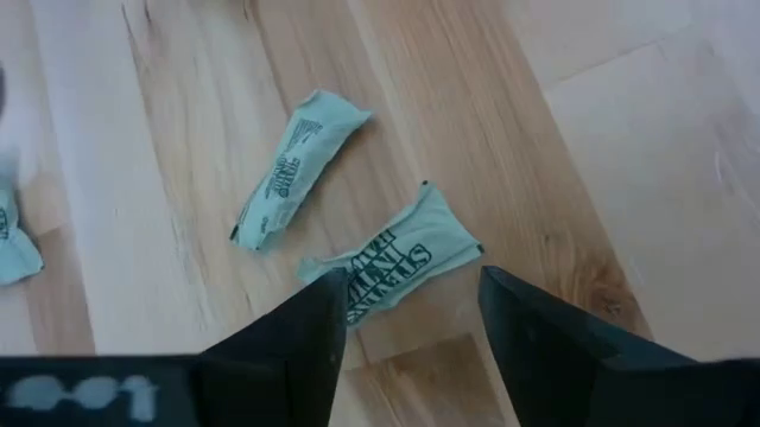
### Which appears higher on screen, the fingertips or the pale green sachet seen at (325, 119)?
the pale green sachet seen at (325, 119)

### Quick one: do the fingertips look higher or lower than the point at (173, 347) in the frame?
higher

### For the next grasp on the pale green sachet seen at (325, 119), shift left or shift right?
left

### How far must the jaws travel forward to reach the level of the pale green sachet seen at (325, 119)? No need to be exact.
0.03 m

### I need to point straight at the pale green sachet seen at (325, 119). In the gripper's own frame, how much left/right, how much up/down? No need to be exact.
0.03 m left and 0.04 m up

